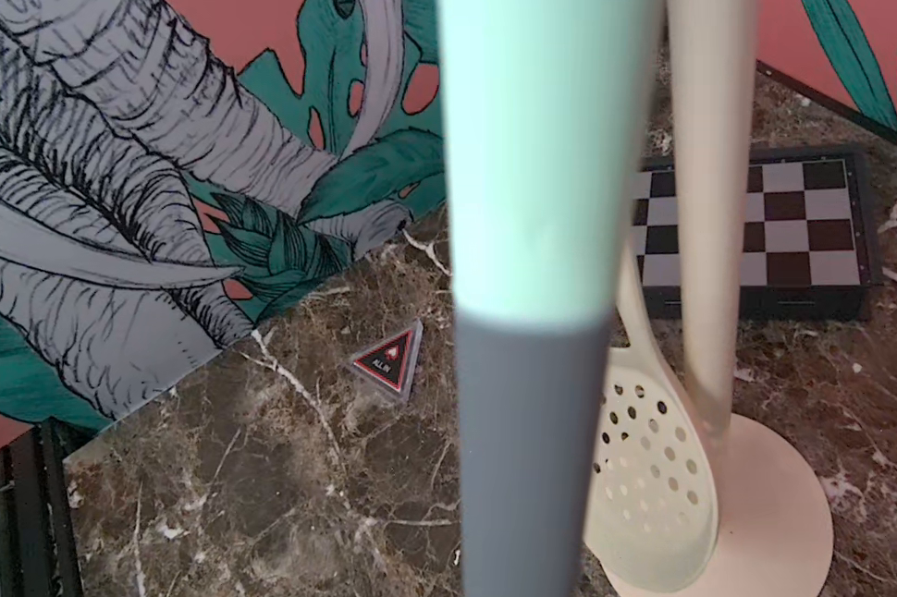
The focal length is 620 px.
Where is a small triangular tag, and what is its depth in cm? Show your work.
Location: (385, 360)
Edges: (375, 384), (409, 325)
Size in pixels = sqrt((409 - 375)**2 + (384 - 325)**2) = 68 px
Physical size ~ 5.4 cm
Depth = focal length * physical size / size in pixels = 620 * 5.4 / 68 = 49.2 cm
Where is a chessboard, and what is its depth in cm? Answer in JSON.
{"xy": [810, 264], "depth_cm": 41.7}
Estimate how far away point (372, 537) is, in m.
0.43
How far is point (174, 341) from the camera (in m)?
0.59
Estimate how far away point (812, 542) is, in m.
0.36
